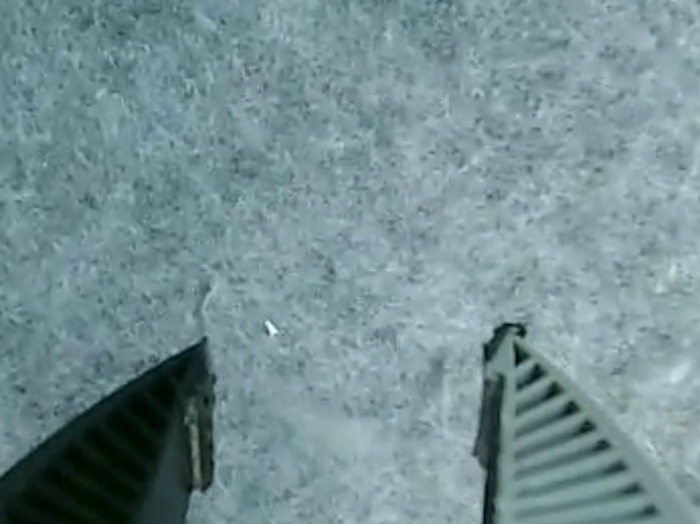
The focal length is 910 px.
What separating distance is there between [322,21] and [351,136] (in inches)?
0.85

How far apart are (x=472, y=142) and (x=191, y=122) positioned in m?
0.05

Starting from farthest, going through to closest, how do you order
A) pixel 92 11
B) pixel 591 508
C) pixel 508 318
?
pixel 508 318
pixel 92 11
pixel 591 508

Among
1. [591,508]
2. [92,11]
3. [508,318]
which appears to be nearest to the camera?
[591,508]

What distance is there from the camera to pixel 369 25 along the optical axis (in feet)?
0.54

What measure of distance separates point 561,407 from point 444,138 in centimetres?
7.0

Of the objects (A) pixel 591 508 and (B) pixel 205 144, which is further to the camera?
(B) pixel 205 144

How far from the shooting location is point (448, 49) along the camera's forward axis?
0.549 feet

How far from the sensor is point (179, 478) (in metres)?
0.12

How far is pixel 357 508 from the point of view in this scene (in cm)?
19.2

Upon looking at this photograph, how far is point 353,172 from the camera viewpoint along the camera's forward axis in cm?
17.2

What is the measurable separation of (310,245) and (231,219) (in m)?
0.02

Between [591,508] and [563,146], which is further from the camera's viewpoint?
[563,146]

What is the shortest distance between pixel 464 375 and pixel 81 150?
8.7 cm

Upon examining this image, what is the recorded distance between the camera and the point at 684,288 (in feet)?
0.61

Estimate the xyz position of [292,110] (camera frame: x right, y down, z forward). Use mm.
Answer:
(-11, -28, 168)

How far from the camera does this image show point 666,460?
0.20 meters

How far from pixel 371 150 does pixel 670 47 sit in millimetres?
56

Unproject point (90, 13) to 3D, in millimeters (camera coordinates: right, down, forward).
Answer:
(-46, -45, 159)

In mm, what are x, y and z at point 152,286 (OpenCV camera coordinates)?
(-38, 5, 175)

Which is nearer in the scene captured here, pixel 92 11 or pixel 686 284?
pixel 92 11

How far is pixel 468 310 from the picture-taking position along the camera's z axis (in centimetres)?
18.2

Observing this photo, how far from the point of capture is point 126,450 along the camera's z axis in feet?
0.36
